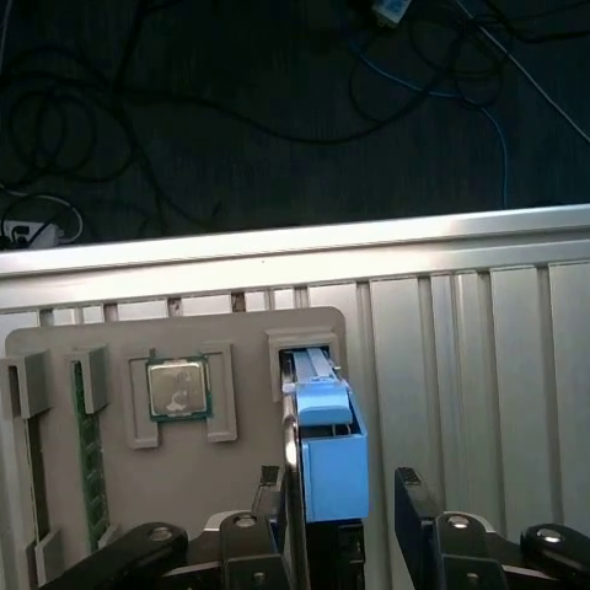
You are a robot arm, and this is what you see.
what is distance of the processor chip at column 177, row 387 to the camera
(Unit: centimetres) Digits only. 28.8
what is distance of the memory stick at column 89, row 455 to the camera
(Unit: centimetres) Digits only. 27.9
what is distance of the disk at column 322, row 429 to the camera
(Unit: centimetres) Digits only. 15.4
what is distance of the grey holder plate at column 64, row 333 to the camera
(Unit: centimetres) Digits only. 29.5
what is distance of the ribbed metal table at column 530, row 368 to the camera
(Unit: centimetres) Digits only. 32.0
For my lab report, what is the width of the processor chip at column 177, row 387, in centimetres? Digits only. 3.5
